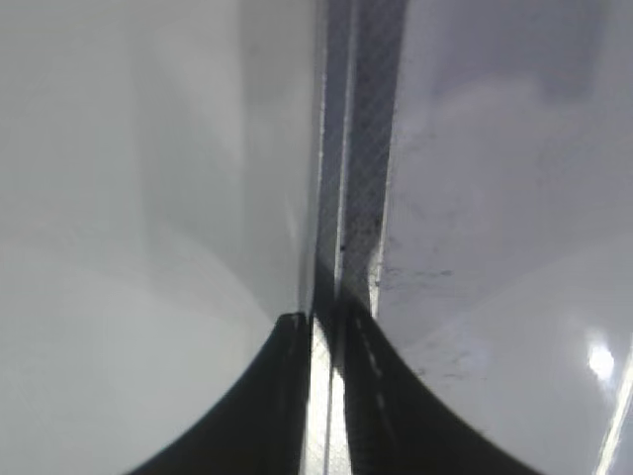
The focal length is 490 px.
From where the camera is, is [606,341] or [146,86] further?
[606,341]

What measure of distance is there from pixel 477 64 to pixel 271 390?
0.075m

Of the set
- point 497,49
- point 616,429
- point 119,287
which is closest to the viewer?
point 497,49

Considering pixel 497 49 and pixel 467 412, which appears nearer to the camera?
pixel 497 49

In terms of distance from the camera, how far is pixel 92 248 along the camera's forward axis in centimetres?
11.6

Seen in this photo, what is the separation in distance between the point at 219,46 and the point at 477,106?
0.183 feet

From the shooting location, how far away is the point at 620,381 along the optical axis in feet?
0.449

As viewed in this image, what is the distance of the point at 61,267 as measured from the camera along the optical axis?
11.8 cm

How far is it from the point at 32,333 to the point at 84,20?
77 mm

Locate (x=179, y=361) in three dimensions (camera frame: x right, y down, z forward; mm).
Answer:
(-36, 37, 130)

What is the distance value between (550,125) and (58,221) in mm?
113

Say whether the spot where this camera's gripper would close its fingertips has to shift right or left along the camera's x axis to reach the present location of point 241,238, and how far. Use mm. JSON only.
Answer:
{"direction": "left", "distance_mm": 21}

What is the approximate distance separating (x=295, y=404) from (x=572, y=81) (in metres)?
0.086

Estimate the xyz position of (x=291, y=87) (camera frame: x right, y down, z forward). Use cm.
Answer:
(-0.5, -2.9, 10.5)

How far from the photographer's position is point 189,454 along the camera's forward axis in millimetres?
65

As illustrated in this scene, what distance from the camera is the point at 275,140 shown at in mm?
110

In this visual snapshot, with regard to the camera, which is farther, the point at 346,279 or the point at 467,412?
the point at 467,412

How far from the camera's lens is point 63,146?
0.352 feet

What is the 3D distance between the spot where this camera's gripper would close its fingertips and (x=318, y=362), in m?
0.004

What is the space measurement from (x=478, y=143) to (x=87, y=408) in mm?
122

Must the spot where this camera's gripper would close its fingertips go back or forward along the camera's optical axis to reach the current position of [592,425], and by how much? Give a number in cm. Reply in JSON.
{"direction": "forward", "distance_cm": 2.2}

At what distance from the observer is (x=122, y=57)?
102 mm

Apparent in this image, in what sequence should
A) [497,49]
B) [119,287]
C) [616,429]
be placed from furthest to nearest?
[616,429] → [119,287] → [497,49]

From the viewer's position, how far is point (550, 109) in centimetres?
10.6

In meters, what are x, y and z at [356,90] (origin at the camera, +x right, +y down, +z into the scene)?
(0.008, -0.027, 0.101)

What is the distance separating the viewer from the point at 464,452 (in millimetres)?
65

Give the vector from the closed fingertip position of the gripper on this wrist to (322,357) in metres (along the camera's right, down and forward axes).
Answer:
(-0.001, -0.001, 0.003)
